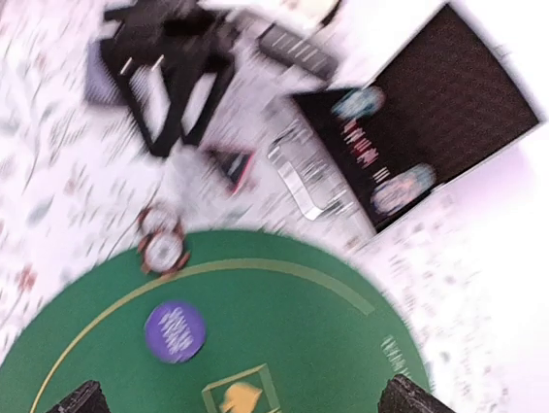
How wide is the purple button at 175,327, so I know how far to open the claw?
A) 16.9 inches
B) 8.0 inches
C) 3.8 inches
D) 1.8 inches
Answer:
D) 1.8 inches
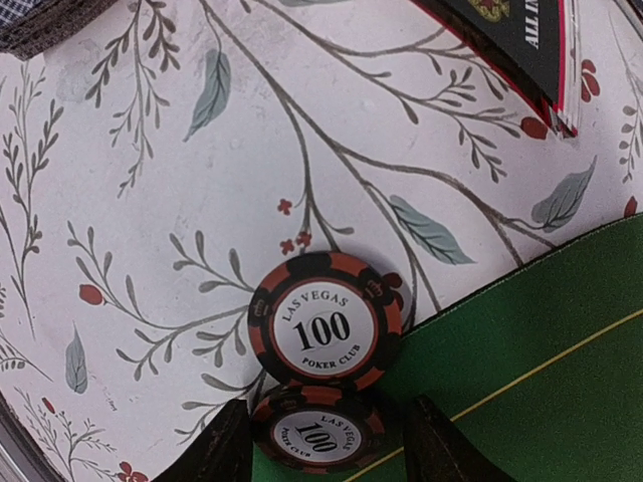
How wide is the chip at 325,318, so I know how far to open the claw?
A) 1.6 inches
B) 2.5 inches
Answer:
A) 1.6 inches
